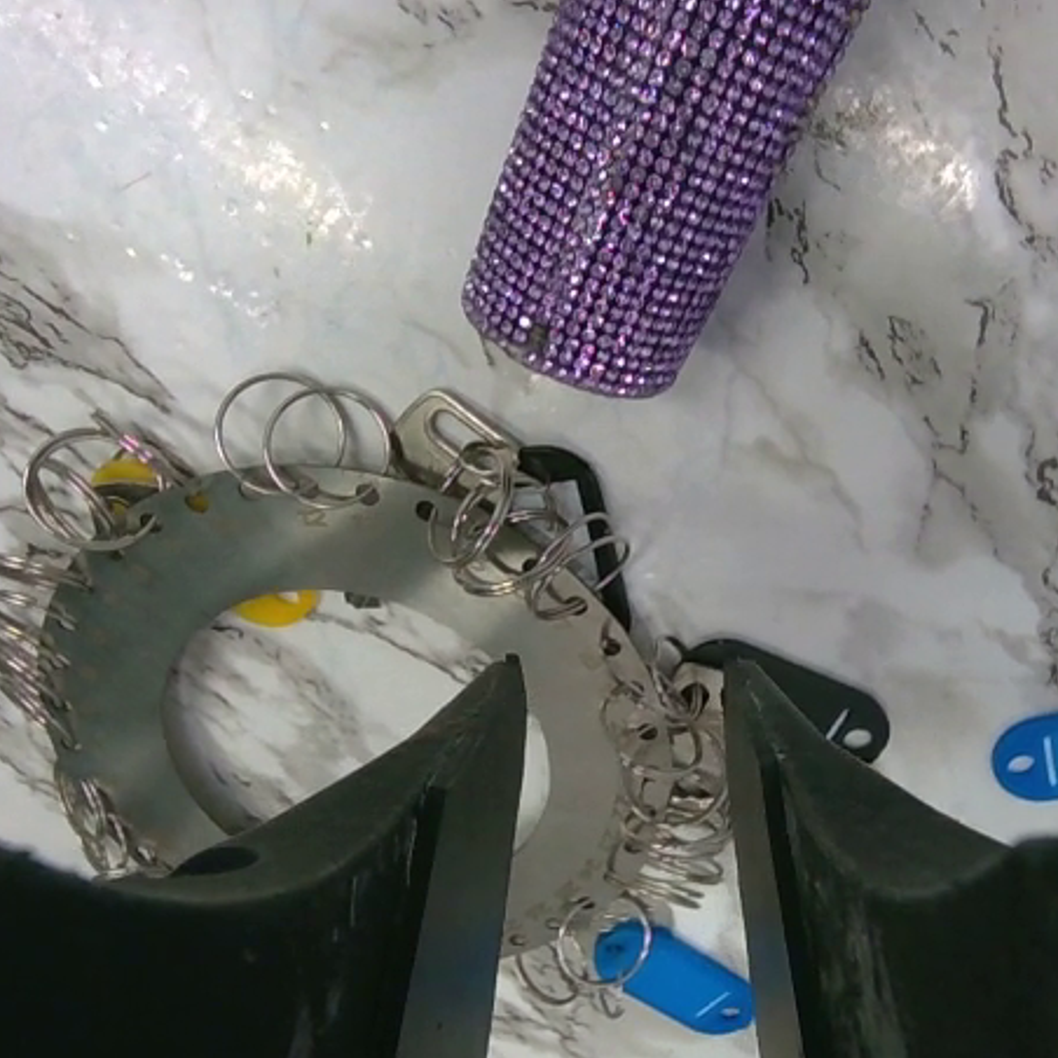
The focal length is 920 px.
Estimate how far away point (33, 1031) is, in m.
0.039
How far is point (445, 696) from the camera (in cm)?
20.4
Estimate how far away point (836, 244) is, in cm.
15.4
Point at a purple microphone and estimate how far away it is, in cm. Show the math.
Location: (665, 108)
Opposite edges: (530, 94), (762, 211)
Size in pixels = √((762 - 530)² + (211 - 94)²) = 260 px
Real size ≈ 3.5 cm
Depth = focal length × real size / size in pixels = 920 × 3.5 / 260 = 12.4 cm
